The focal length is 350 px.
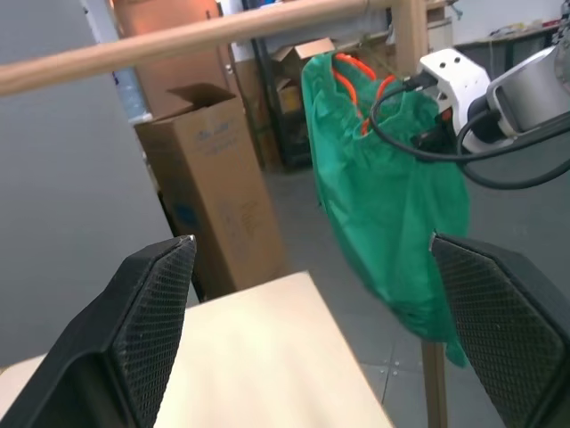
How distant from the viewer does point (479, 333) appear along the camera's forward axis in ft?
0.261

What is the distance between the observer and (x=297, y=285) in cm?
44.7

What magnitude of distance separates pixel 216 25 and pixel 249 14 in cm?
3.5

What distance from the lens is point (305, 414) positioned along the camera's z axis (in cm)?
28.0

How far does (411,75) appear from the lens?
1.157 ft

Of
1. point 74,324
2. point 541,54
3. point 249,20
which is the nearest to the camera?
point 74,324

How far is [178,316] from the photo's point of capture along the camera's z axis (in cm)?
8.9

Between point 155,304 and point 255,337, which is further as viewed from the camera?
point 255,337

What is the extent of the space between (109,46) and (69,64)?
0.044 metres

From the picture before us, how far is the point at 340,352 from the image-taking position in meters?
0.332

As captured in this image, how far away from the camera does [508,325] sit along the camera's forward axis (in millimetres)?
68

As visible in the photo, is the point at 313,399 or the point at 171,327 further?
the point at 313,399

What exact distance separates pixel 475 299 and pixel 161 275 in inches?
2.86

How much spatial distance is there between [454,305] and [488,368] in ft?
0.063

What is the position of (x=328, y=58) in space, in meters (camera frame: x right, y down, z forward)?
(0.046, -0.159, 0.347)

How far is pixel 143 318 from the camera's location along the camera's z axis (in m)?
0.068

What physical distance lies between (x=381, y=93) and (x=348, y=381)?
27.1cm

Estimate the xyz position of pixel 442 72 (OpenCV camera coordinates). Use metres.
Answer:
(0.138, -0.125, 0.298)

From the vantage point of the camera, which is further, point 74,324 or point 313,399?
point 313,399

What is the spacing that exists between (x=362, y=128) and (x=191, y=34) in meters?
0.201

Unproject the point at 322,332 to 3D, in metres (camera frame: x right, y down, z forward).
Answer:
(0.042, 0.121, 0.363)

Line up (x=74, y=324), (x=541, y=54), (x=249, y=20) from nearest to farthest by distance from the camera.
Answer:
1. (x=74, y=324)
2. (x=541, y=54)
3. (x=249, y=20)

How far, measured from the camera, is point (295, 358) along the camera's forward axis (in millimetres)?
338
